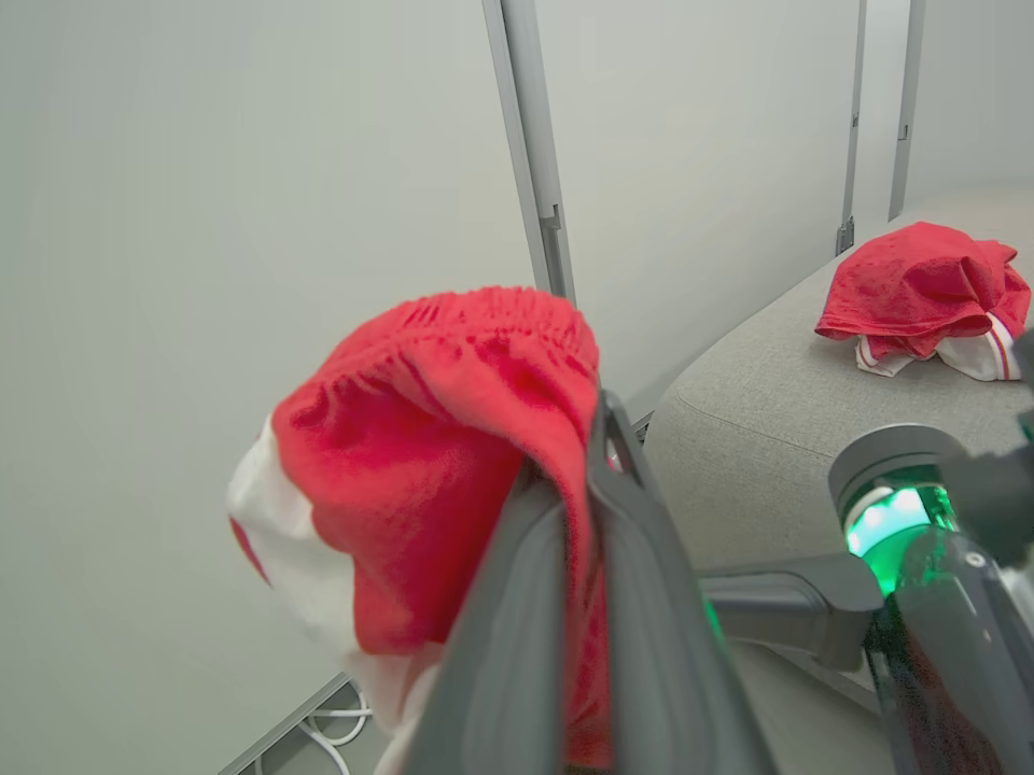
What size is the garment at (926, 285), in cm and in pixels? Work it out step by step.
Actual size ≈ 11.7 cm
Opposite edges: (917, 359), (934, 224)
Size in the image = √((934 − 917)² + (359 − 224)²) = 136 px
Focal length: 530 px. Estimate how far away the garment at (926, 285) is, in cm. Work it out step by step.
Distance = focal length × actual size / size in the image = 530 × 11.7 / 136 = 45.6 cm
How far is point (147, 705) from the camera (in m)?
0.459
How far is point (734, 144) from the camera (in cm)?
97.9
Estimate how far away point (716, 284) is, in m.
1.052
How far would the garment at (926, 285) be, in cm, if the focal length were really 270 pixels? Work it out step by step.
Distance = focal length × actual size / size in the image = 270 × 11.7 / 136 = 23.2 cm
